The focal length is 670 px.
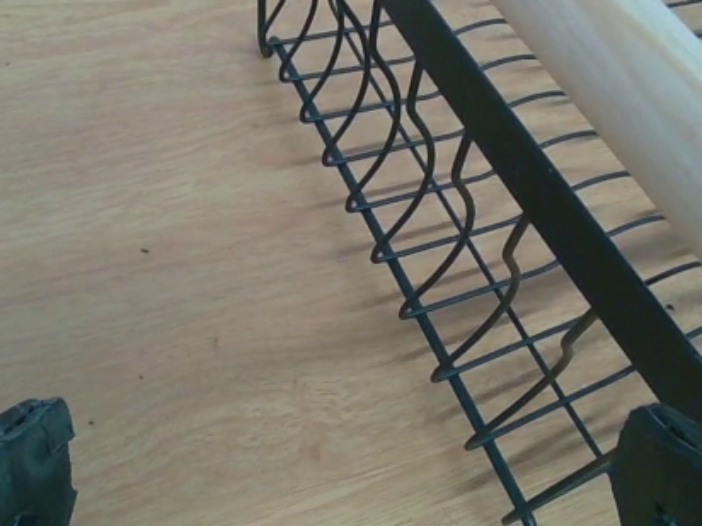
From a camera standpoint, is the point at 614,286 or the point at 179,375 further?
the point at 179,375

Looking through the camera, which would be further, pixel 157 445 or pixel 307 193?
pixel 307 193

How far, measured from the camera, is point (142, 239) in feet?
0.93

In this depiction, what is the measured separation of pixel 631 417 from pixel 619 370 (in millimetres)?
215

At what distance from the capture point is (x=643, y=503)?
0.297ft

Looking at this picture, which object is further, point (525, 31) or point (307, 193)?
point (307, 193)

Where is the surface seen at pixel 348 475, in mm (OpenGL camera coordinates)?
(-1, -78, -252)

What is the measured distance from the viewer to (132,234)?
0.28m

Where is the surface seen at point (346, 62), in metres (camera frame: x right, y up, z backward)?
(-0.002, 0.109, -0.355)

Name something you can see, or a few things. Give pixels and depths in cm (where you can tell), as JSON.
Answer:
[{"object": "handle", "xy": [632, 89], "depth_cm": 10.6}, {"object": "rack", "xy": [481, 244]}]

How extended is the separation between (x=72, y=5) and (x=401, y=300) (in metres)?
0.24

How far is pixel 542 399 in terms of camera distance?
28.0 cm

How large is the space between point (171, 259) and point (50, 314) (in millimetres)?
52

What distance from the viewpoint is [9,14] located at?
13.18 inches

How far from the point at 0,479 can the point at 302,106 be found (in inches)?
10.75

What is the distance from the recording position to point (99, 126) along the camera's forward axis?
0.31 m

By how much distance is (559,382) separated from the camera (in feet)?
0.94

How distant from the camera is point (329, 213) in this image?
30.8 cm
